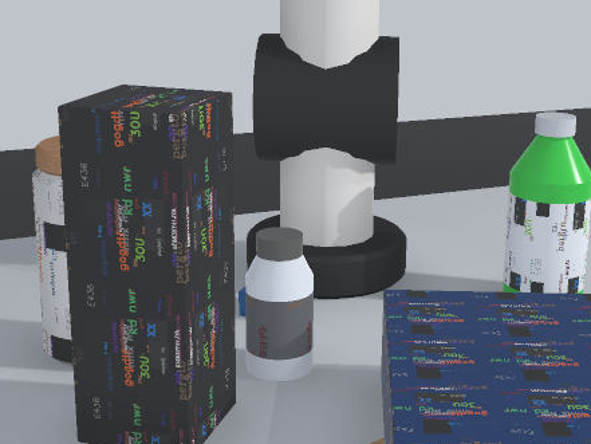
**Question:** Please determine whether the bottle @ 279,307 is closer to the camera than the box @ 547,436.
1) No
2) Yes
**Answer:** 1) No

**Question:** Need depth of the spot at pixel 576,274 from the camera.
1) 46.1 in
2) 29.6 in
**Answer:** 2) 29.6 in

**Question:** Which is at less depth: the spot at pixel 267,333 or the spot at pixel 205,148?
1) the spot at pixel 267,333
2) the spot at pixel 205,148
**Answer:** 2) the spot at pixel 205,148

